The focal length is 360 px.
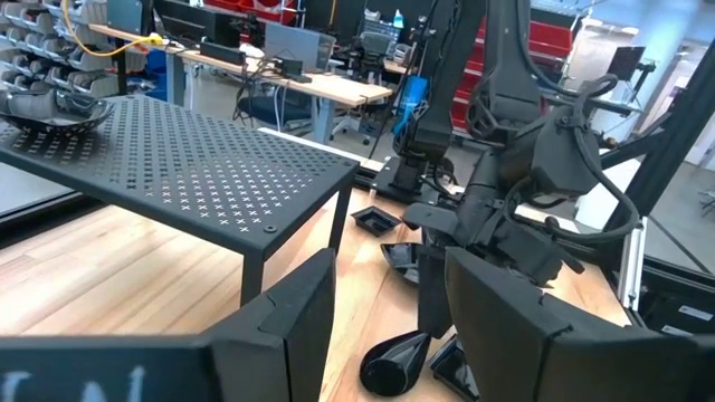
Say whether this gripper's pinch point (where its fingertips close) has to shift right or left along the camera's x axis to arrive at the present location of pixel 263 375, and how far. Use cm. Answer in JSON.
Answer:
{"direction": "left", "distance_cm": 2.3}

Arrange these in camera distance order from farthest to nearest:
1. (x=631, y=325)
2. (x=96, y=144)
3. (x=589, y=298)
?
(x=589, y=298) → (x=631, y=325) → (x=96, y=144)

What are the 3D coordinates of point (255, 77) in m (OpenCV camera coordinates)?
(-0.582, -0.704, 1.997)

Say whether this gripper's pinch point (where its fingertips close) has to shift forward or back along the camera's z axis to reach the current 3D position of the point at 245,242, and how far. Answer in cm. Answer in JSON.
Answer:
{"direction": "forward", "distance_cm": 12.9}

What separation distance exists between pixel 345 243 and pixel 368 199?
6.64 inches

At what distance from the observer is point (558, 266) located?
1.063 feet

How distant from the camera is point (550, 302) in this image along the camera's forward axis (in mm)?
71

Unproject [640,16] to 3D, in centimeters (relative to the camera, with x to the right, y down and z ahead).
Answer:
(267.1, -179.6, 341.0)

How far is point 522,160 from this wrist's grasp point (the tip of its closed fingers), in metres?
0.250

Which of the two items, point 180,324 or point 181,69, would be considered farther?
point 181,69

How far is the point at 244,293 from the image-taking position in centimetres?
25.6

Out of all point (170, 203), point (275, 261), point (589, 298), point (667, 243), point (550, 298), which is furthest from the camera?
point (667, 243)

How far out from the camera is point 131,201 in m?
0.255

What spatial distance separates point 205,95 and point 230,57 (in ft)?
4.048

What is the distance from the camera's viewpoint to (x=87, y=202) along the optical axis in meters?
0.464

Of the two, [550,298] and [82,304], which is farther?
[82,304]

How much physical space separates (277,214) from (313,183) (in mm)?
74

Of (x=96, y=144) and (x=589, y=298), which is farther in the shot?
(x=589, y=298)

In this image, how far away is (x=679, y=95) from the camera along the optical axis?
52.5cm

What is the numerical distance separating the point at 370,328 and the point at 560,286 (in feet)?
1.089

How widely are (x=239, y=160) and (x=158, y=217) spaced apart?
0.119 metres

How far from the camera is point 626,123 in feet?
11.468

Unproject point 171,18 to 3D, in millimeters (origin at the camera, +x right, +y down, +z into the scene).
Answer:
(-1277, -1260, 2421)

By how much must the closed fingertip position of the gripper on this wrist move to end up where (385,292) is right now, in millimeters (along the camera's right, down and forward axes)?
(21, 88, 332)

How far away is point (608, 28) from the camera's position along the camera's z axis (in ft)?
11.285

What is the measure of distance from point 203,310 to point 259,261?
0.521ft

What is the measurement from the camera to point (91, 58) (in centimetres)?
245.2
